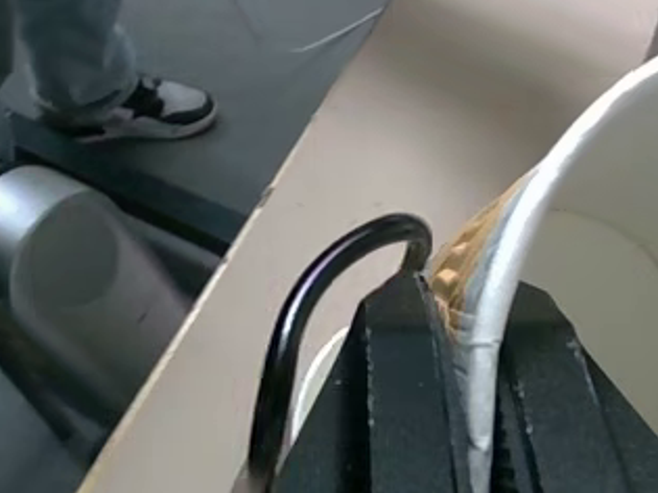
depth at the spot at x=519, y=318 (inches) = 2.9
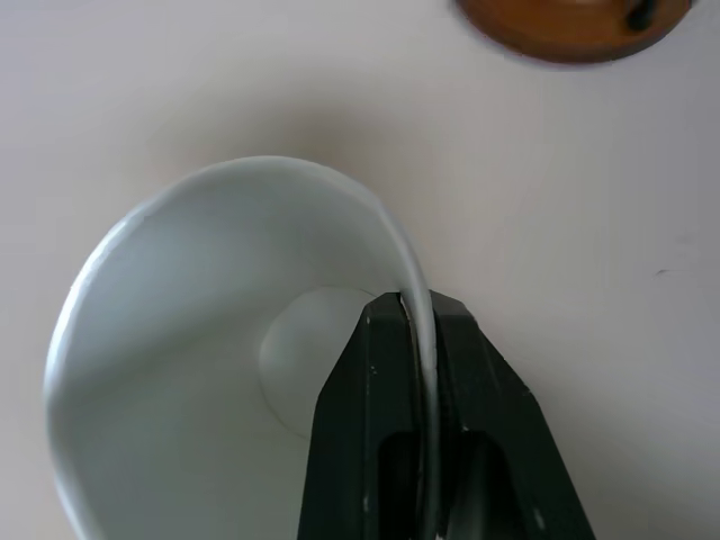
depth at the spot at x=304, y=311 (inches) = 5.5
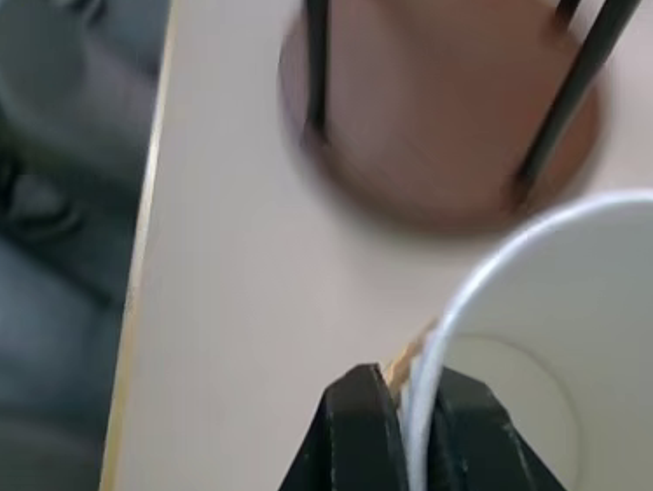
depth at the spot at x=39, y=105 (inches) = 16.1
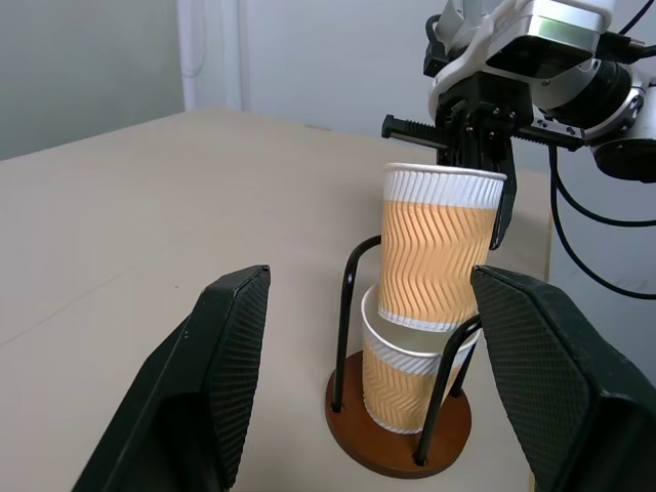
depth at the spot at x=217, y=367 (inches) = 2.5
